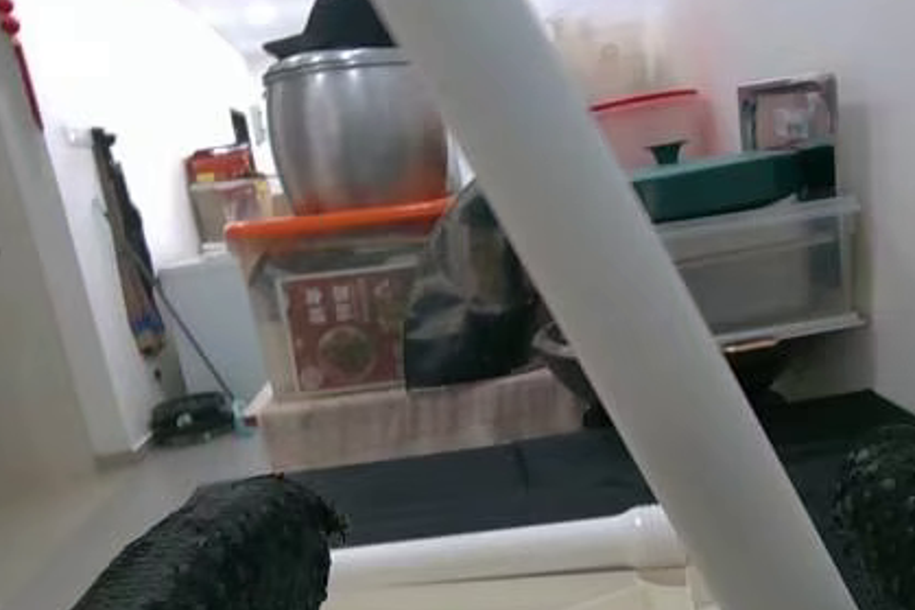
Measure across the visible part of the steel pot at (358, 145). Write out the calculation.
Real span ~ 18.8 cm
Opposite edges: (349, 51), (365, 205)
Apparent span = sqrt((365 - 349)**2 + (205 - 51)**2) = 155 px
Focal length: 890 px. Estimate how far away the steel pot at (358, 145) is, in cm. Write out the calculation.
Distance = focal length * real span / apparent span = 890 * 18.8 / 155 = 107.9 cm
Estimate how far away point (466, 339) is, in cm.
112.3
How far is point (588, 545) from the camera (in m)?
0.607
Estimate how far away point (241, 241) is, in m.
1.095
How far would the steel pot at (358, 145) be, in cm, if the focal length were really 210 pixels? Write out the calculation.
Distance = focal length * real span / apparent span = 210 * 18.8 / 155 = 25.5 cm
